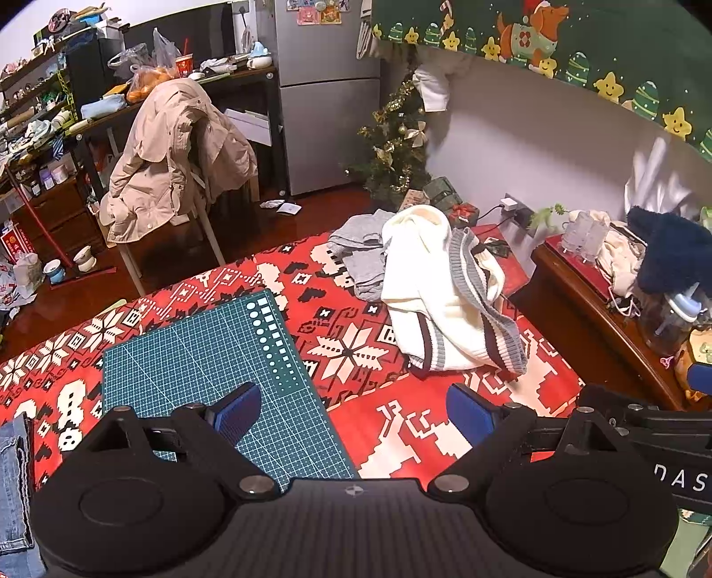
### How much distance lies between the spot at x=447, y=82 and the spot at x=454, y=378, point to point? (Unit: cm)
120.3

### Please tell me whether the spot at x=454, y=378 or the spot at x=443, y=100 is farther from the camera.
spot at x=443, y=100

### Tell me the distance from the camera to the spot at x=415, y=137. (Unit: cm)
129.1

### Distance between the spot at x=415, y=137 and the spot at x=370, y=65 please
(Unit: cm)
45.4

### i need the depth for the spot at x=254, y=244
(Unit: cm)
140.1

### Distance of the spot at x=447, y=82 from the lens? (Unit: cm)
103.8

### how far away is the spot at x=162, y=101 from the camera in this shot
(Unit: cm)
73.4

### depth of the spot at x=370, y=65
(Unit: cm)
125.7

